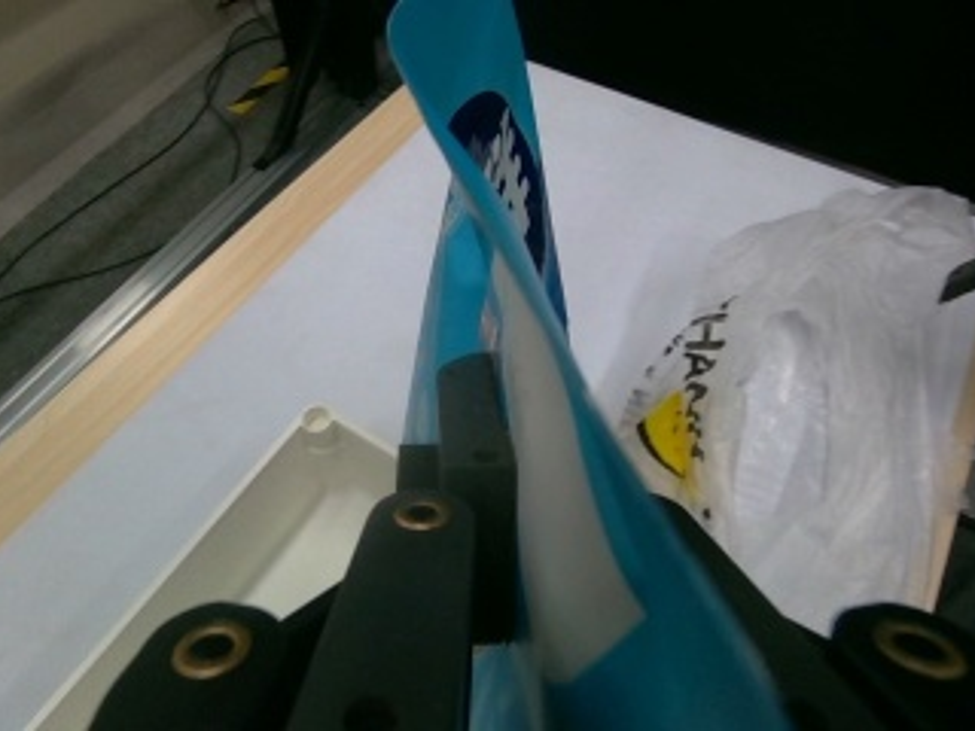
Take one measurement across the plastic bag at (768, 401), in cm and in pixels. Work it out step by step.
True size: about 19.6 cm
Endpoints: (635, 390), (926, 415)
Apparent size = sqrt((926 - 635)^2 + (415 - 390)^2) = 292 px
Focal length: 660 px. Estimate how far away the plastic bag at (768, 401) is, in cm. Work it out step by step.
Distance = focal length * true size / apparent size = 660 * 19.6 / 292 = 44.3 cm
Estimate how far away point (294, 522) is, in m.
0.428
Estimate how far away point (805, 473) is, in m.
0.446
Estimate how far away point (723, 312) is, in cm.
42.8
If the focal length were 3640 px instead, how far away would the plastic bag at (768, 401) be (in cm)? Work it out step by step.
Distance = focal length * true size / apparent size = 3640 * 19.6 / 292 = 244.3 cm
